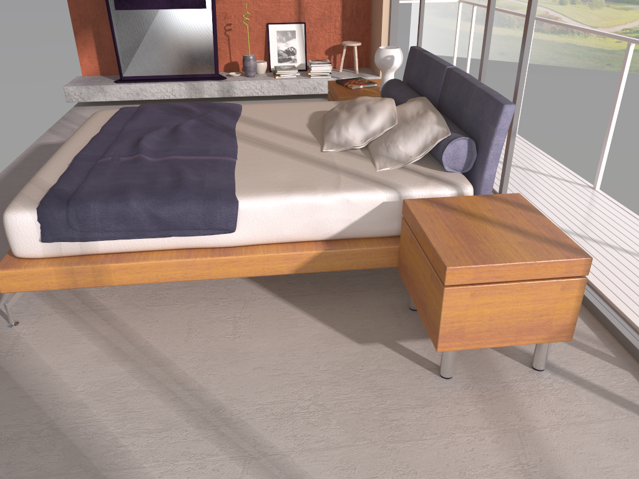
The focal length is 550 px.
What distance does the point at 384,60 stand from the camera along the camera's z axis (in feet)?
14.0

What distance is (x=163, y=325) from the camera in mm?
2637

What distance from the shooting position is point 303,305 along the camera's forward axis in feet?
9.13

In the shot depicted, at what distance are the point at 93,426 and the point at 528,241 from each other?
1.81 metres

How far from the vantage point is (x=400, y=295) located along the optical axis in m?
2.85

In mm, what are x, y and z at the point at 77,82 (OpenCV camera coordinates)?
(-2753, -1794, 6300)

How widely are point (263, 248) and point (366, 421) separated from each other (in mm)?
974

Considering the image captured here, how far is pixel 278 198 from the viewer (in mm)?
2590

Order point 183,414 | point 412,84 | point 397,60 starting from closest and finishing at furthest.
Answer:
point 183,414
point 412,84
point 397,60

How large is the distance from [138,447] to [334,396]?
2.47 feet

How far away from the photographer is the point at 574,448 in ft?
6.48

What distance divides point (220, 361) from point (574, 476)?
142 cm

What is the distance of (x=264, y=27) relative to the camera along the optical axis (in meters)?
6.60

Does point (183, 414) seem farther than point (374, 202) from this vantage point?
No

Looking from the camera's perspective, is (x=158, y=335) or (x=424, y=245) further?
(x=158, y=335)

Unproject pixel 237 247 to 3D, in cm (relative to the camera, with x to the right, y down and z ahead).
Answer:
(-40, 4, 268)

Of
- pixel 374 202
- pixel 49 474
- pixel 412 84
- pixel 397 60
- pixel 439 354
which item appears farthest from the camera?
pixel 397 60

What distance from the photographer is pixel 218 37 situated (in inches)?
259

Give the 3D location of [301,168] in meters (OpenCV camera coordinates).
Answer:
(-0.09, -0.38, 2.90)

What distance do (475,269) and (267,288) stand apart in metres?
1.25

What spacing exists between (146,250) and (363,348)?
1118 mm

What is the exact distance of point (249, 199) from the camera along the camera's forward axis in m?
2.58

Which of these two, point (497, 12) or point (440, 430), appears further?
point (497, 12)
